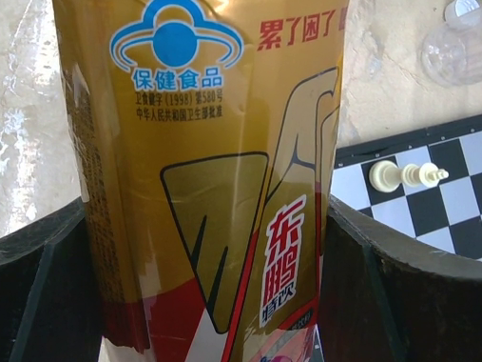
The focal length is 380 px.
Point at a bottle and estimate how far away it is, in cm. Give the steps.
Position in the image: (467, 50)
Edge pixels: (462, 16), (481, 80)
Span in the image = √((481 − 462)² + (80 − 16)²) = 67 px
Actual span ≈ 6.0 cm
Depth = focal length × actual span / span in the image = 380 × 6.0 / 67 = 34.0 cm
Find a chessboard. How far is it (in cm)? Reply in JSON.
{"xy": [460, 217], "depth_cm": 32.4}
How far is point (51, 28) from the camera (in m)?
0.277
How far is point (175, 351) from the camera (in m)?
0.088
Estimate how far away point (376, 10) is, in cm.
35.2
